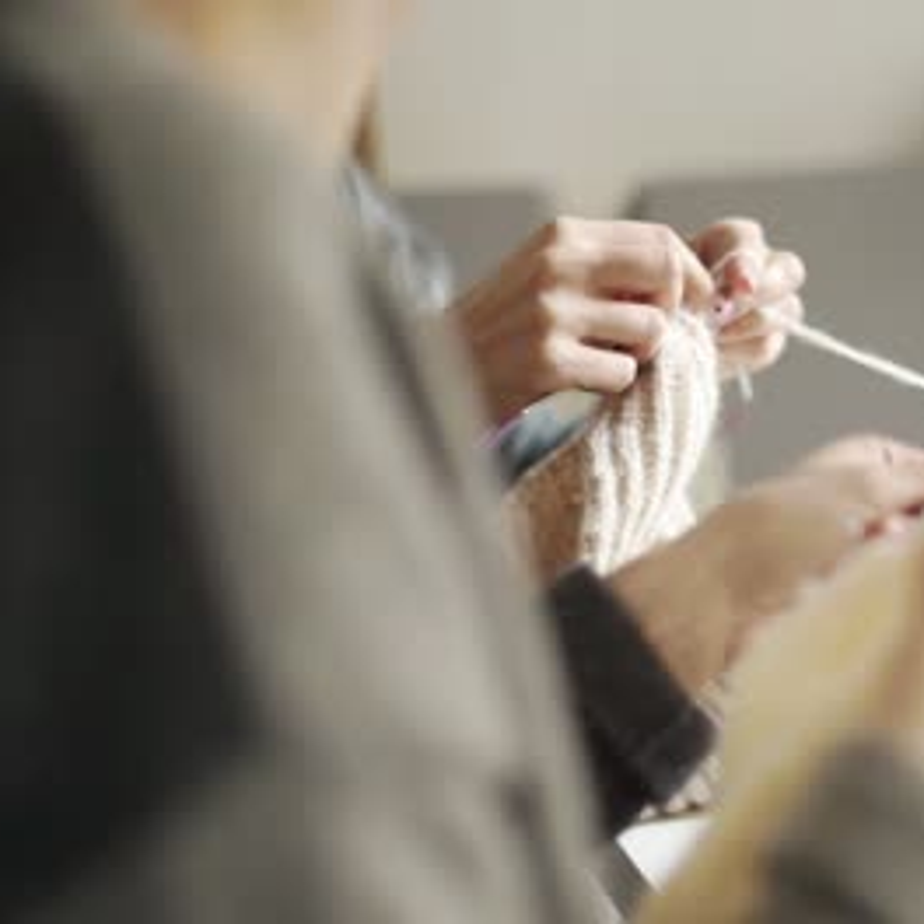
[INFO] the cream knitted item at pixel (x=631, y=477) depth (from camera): 5.0 ft.
